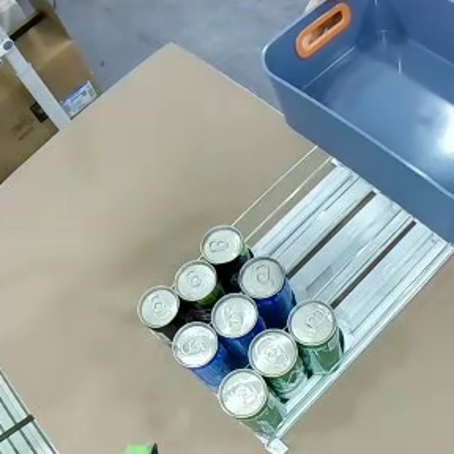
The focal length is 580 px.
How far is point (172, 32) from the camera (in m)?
2.196
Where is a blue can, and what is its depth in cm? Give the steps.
Position in the image: (199, 352)
Edge pixels: (189, 367), (217, 339)
Apparent size = sqrt((217 - 189)^2 + (367 - 339)^2) = 40 px
True size: about 4.3 cm
Depth = focal length * true size / apparent size = 580 * 4.3 / 40 = 62.4 cm
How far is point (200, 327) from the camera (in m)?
0.618
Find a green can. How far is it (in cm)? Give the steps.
Position in the image: (314, 328)
Edge pixels: (298, 345), (338, 329)
Apparent size = sqrt((338 - 298)^2 + (345 - 329)^2) = 43 px
True size: about 4.4 cm
Depth = focal length * true size / apparent size = 580 * 4.4 / 43 = 59.3 cm
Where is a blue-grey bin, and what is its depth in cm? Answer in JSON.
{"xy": [409, 85], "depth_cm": 59.4}
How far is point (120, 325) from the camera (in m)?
0.788
